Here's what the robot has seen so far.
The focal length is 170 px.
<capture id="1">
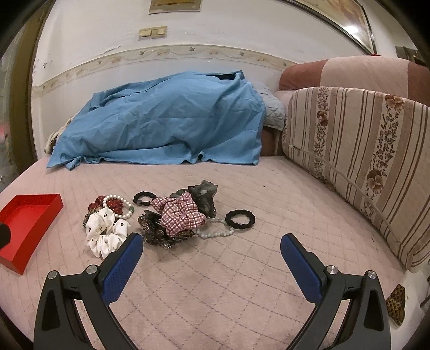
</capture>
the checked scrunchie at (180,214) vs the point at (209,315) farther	checked scrunchie at (180,214)
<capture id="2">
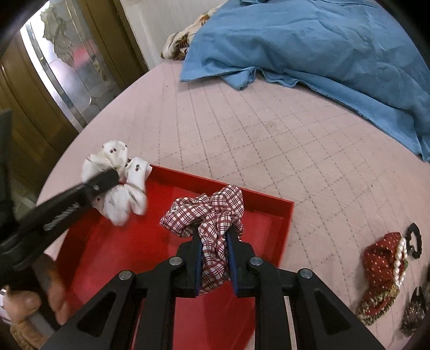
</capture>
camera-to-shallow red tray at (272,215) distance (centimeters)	16.1
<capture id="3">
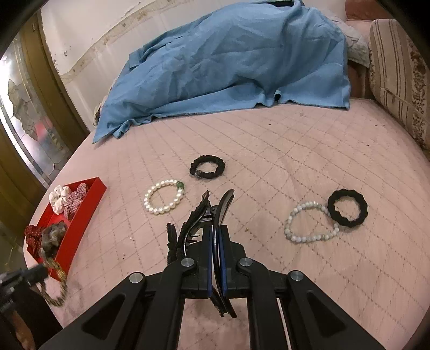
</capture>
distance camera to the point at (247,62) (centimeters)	35.3
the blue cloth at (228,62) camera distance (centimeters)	36.7
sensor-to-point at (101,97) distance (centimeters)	86.9
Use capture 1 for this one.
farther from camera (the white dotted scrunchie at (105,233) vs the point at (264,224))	point at (264,224)
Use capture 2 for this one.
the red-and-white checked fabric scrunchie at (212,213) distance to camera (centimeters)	10.8
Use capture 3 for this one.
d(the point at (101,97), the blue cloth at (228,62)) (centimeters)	102.9
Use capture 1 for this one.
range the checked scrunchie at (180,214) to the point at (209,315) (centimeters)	14.3
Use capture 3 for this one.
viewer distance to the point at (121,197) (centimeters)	28.2
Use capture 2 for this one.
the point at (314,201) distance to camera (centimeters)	16.3
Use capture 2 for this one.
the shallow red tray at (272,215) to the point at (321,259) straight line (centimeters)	7.3
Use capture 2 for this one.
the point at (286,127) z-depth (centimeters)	23.1
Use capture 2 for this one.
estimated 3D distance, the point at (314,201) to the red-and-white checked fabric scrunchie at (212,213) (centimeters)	12.9
